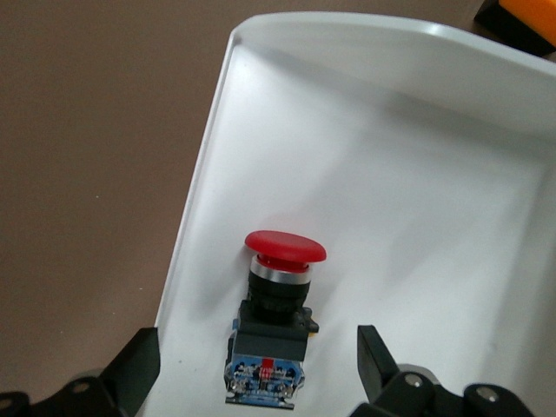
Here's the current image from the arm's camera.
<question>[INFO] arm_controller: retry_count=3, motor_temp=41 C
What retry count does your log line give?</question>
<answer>The log line gives a retry count of 3.</answer>
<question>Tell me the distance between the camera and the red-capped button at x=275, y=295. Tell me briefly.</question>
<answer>Roughly 0.150 metres.</answer>
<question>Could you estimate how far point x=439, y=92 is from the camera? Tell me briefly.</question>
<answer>Somewhere near 0.165 metres.</answer>
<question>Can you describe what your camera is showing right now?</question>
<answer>A push-button switch with a red mushroom-shaped cap lies in a white tray on a brown surface, with two black gripper fingers at the bottom of the view.</answer>
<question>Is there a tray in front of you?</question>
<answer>Yes, there is.</answer>
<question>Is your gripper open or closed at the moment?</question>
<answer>It's open.</answer>
